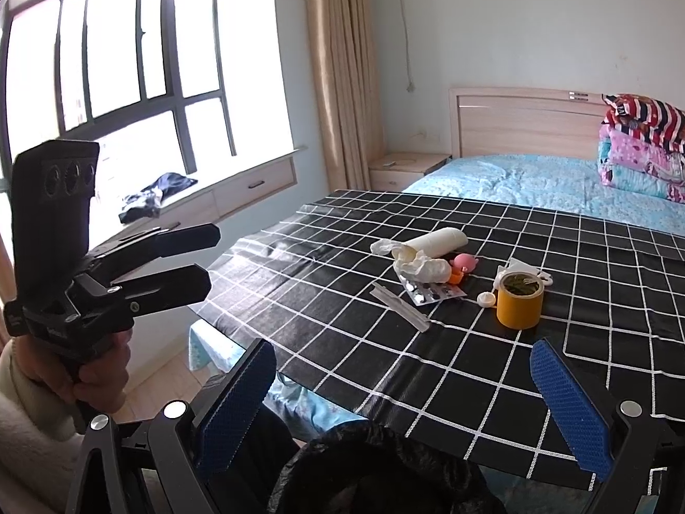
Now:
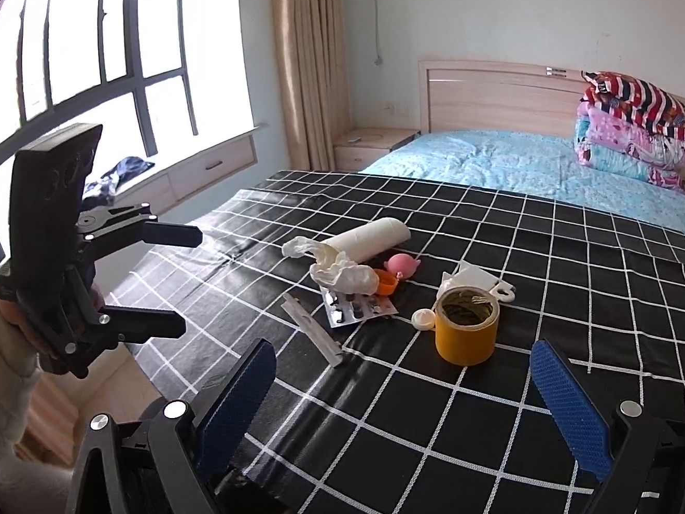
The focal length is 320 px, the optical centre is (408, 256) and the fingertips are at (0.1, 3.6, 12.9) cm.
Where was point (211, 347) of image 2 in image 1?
[310, 324]
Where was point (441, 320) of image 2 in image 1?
[503, 293]
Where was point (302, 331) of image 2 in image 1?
[391, 309]
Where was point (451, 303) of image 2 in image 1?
[508, 284]
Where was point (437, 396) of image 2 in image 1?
[502, 349]
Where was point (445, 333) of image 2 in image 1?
[505, 304]
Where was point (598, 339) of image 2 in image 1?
[617, 314]
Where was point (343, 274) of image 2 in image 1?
[424, 266]
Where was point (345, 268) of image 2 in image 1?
[426, 261]
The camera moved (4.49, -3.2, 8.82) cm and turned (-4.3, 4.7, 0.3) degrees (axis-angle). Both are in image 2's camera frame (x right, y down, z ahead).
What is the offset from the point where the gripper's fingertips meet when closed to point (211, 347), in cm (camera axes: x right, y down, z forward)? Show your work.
Same point in image 1: (310, 324)
Lens distortion: too large to triangulate
Depth ≈ 24.4 cm
Right of the camera ≈ -18.1 cm
Down from the camera ≈ 8.3 cm
From the fingertips = (right, down, depth) − fingertips = (-18.1, 8.3, 24.4) − (0.1, 3.6, 12.9) = (-18.2, 4.7, 11.5) cm
Between the fingers? no
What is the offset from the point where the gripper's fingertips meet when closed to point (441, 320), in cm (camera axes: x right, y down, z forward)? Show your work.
Same point in image 1: (503, 293)
Lens distortion: small
With the camera's turn undone = (503, 293) rotated by (4.3, -4.7, -0.3) degrees = (475, 268)
Parallax in y = 268 − 320 = -52 px
Pixels from centre = 268 − 256 = 12 px
Depth = (focal length × move down − pixels from centre × move ahead) / parallax = (320 × (-3.2) − 12 × 8.82) / (-52) = (-1024 − 105.84) / (-52) = -1129.84 / (-52) = 21.7 cm
Right of the camera = (x − centre x) × depth / focal length = (441 − 408) × 21.7 / 320 = 2.2 cm
Down from the camera = (y − centre y) × depth / focal length = (320 − 256) × 21.7 / 320 = 4.3 cm
From the fingertips = (right, down, depth) − fingertips = (2.2, 4.3, 21.7) − (0.1, 3.6, 12.9) = (2.1, 0.7, 8.8) cm
Between the fingers? no
